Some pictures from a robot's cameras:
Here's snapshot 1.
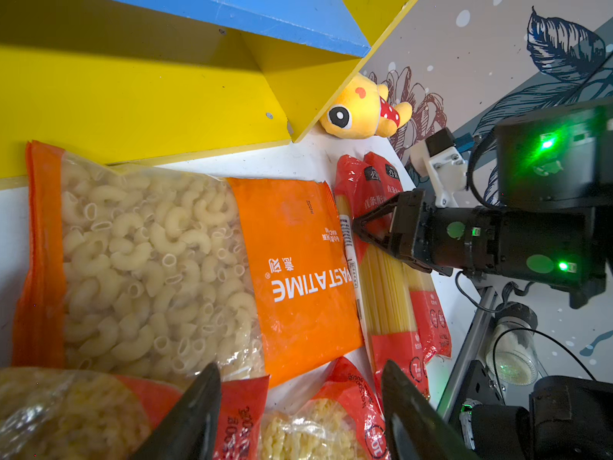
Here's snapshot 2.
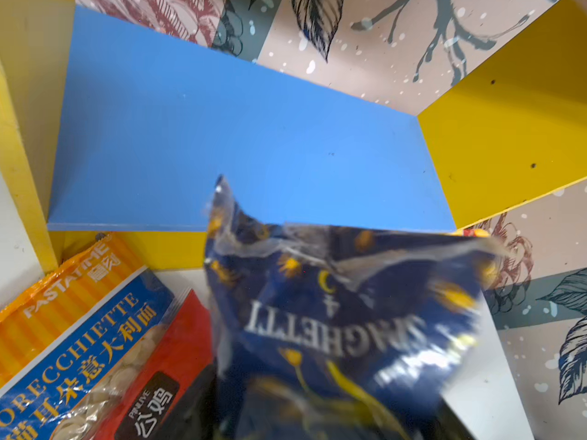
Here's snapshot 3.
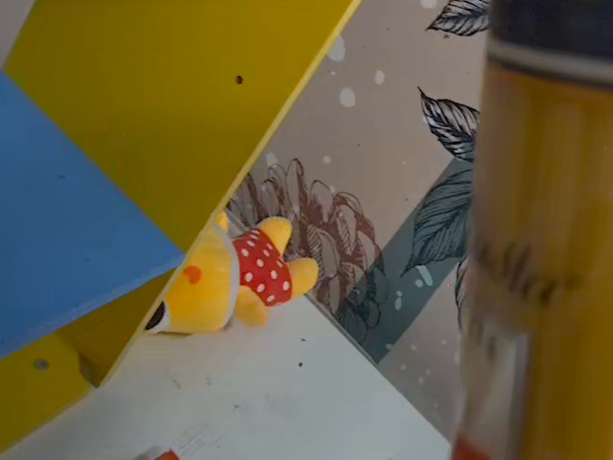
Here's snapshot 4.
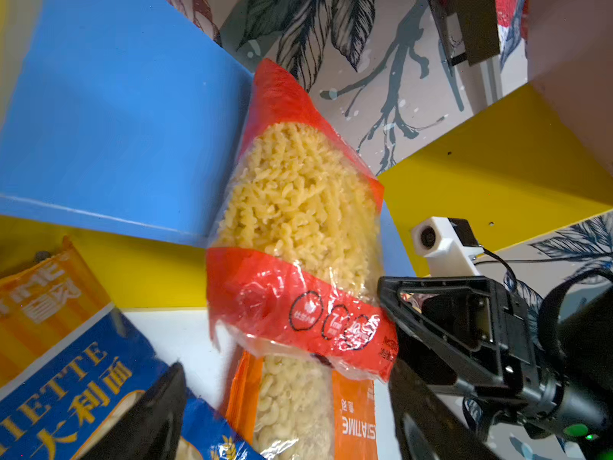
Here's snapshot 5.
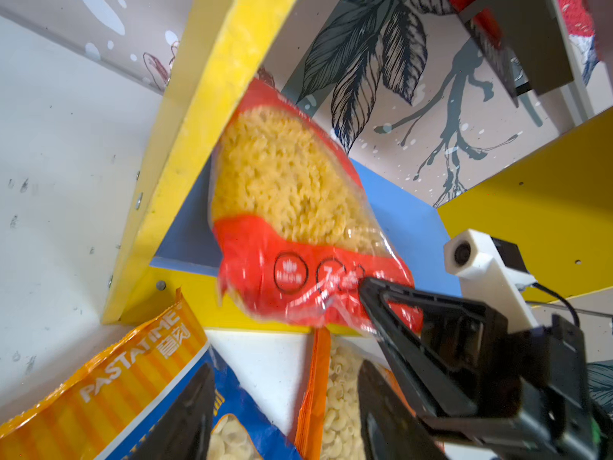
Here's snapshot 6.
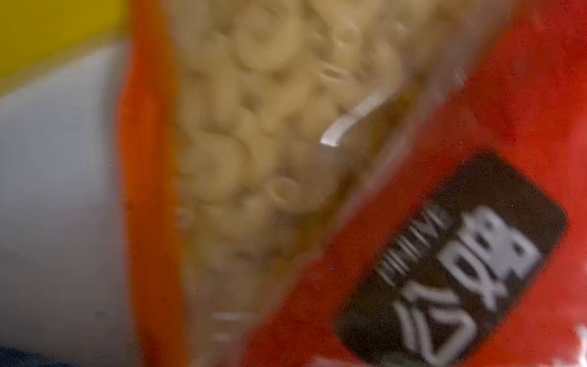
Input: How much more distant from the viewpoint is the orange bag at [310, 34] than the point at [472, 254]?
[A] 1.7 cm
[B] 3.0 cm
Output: B
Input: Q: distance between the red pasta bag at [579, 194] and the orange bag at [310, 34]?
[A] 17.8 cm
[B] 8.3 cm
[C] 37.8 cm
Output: B
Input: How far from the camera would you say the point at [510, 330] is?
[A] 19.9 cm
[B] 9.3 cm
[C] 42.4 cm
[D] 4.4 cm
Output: B
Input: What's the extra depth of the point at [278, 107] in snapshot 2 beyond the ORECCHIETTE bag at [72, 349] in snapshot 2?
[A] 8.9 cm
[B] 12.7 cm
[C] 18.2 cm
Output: A
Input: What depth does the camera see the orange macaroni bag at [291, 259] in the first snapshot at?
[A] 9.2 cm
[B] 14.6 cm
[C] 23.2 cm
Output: C
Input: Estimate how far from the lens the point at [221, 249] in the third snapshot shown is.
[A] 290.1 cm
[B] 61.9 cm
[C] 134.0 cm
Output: B
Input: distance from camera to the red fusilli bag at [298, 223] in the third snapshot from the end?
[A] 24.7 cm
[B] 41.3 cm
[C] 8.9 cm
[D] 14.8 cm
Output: D
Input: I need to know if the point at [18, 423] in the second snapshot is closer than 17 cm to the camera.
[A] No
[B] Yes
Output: A
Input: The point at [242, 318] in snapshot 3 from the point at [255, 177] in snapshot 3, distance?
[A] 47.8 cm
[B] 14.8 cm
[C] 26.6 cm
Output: C
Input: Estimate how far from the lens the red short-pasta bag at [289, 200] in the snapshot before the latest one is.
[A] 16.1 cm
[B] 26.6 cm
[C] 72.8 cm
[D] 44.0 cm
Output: A
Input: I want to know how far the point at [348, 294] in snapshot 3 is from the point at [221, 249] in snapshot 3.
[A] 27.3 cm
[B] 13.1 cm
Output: A
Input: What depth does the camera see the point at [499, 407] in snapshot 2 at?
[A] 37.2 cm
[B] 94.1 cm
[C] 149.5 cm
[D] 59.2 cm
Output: D
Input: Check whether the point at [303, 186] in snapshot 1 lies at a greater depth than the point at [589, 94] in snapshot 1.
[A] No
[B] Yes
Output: A
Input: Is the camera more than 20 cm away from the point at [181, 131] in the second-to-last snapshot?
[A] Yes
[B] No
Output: B
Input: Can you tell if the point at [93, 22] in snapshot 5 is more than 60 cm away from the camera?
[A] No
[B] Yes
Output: A
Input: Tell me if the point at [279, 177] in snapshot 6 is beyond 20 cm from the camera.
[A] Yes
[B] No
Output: B
